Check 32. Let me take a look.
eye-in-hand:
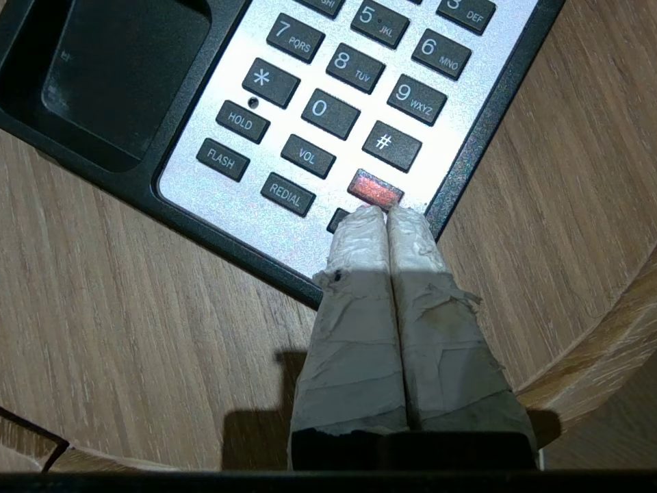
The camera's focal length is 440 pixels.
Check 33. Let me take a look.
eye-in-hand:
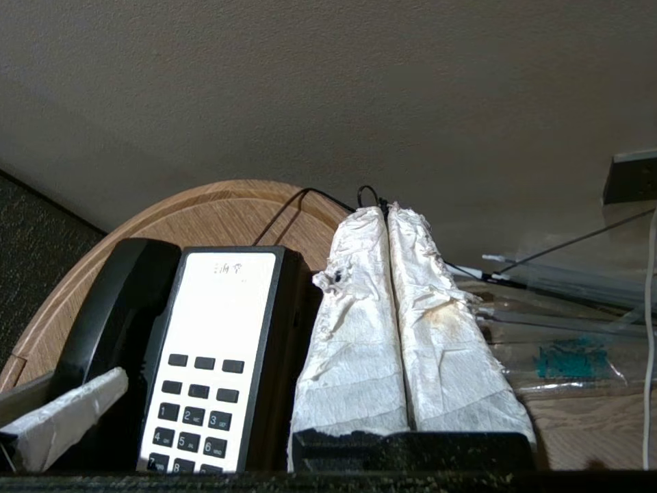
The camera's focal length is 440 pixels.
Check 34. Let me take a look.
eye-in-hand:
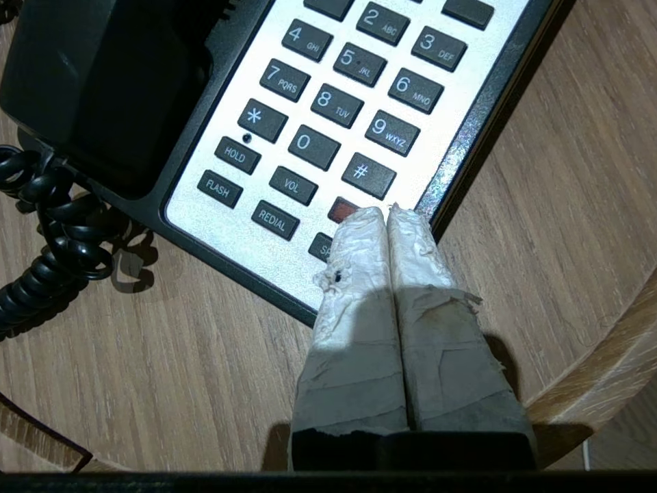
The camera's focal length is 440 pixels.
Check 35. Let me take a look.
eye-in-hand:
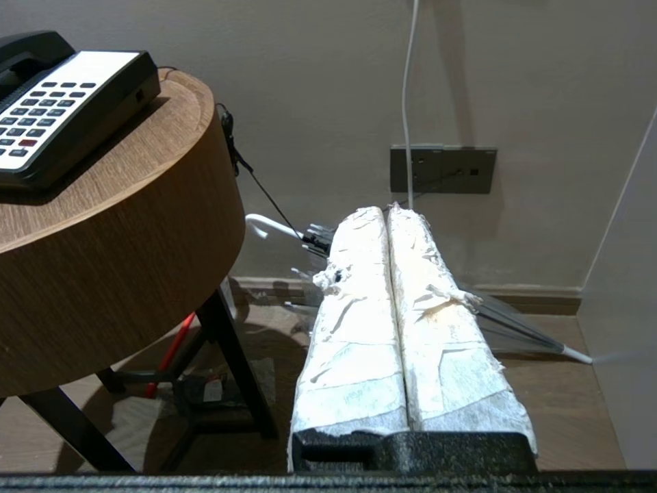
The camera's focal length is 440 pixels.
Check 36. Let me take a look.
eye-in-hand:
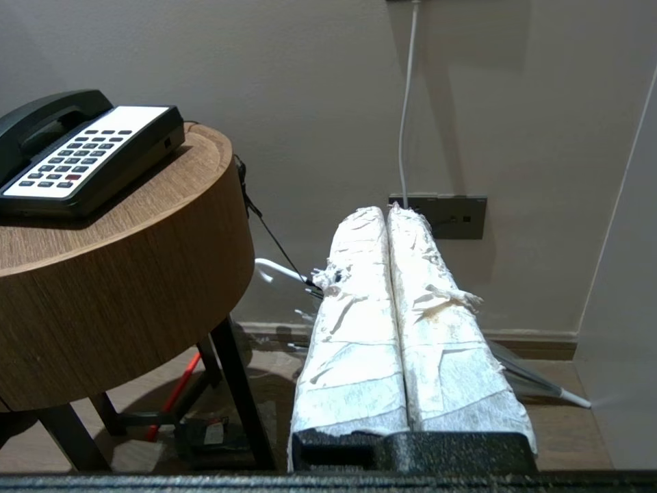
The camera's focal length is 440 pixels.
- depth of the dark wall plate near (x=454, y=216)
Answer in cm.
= 80.8
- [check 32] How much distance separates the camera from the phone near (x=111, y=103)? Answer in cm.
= 14.4
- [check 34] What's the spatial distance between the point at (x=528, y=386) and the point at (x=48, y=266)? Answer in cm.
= 17.9
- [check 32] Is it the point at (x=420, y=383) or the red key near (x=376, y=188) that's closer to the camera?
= point at (x=420, y=383)
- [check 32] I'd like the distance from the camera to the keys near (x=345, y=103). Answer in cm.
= 12.7
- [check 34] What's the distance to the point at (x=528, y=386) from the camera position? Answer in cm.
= 14.9
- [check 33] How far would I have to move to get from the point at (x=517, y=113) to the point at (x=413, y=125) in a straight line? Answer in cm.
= 10.7
